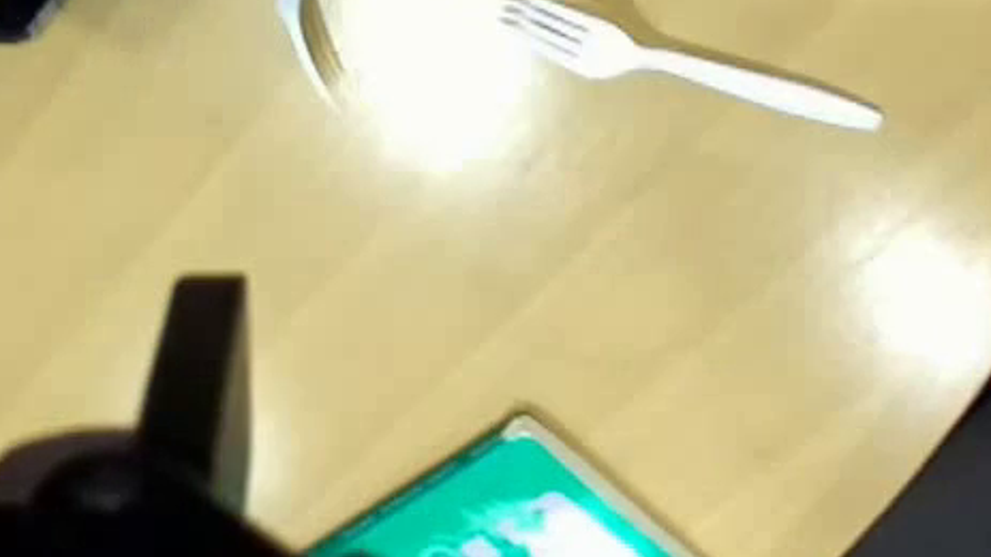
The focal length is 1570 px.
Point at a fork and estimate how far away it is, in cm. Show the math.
Pixel: (574, 39)
Edge pixels: (499, 15), (847, 128)
Span in the image = √((847 - 499)² + (128 - 15)²) = 366 px
True span ≈ 15.2 cm
Depth = focal length · true span / span in the image = 1570 · 15.2 / 366 = 65.2 cm
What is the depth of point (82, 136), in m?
0.70
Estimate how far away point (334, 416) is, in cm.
76.0
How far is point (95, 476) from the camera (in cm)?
11.5
